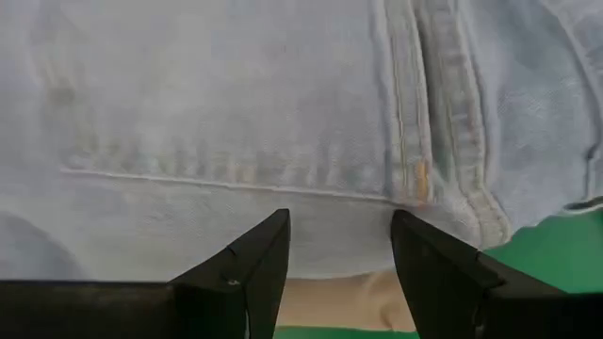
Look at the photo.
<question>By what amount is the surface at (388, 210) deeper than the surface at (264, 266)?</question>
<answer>The surface at (388, 210) is farther by 2.0 inches.</answer>
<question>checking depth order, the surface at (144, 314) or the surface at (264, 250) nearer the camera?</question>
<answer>I'd say the surface at (144, 314).</answer>
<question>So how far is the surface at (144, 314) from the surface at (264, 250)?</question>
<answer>It comes to 1.5 inches.</answer>
